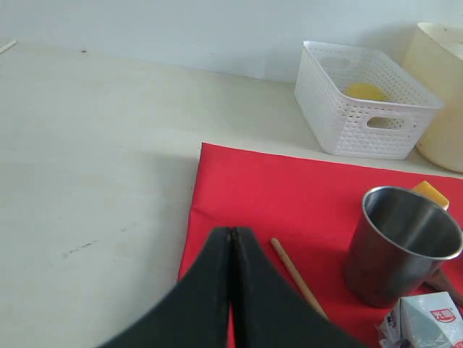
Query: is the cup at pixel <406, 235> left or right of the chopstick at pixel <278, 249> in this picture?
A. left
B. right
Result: B
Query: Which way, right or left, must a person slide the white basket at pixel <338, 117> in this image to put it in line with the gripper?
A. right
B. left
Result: B
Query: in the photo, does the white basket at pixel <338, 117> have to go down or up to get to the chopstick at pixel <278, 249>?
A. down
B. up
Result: A
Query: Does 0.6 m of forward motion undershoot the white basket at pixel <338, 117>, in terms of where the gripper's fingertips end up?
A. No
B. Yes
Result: A
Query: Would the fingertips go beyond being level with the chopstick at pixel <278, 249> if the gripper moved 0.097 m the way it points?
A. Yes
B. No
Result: B
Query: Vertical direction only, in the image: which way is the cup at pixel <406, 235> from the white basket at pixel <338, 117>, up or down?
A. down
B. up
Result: A
